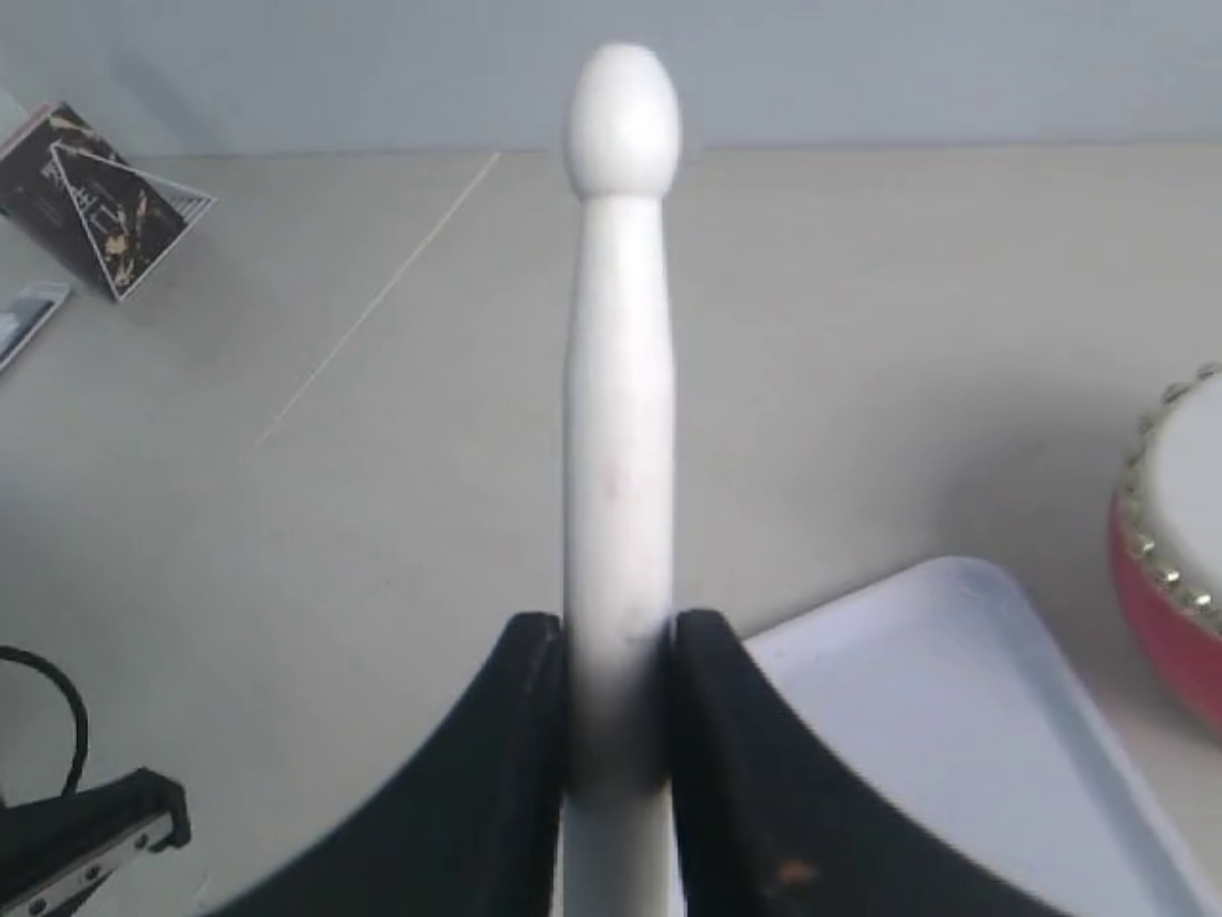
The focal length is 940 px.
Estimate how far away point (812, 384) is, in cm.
56.1
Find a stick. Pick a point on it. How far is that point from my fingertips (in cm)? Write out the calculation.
Where the fingertips would meet: pixel (621, 685), depth ≈ 12.0 cm
Stick: pixel (623, 384), depth ≈ 11.0 cm
Forward = object depth - fingertip depth = 11.0 - 12.0 = -1.0 cm
Right of the fingertips ≈ 0.0 cm
Down from the fingertips ≈ -3.8 cm
Straight-line distance = sqrt(forward^2 + right^2 + down^2) = sqrt((-1.0)^2 + 0.0^2 + (-3.8)^2) = 3.9 cm
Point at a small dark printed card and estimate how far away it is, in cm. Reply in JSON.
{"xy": [105, 220], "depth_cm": 120.3}
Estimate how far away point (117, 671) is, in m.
0.713
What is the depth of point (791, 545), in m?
0.496
